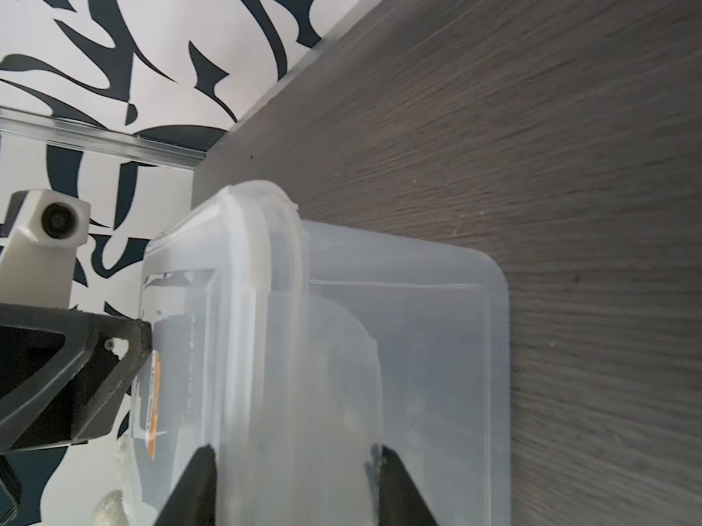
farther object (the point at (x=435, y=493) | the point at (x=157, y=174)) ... point at (x=157, y=174)
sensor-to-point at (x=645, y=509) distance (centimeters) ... 12.0
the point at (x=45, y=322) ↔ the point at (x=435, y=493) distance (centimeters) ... 18.0
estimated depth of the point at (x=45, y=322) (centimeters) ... 17.1
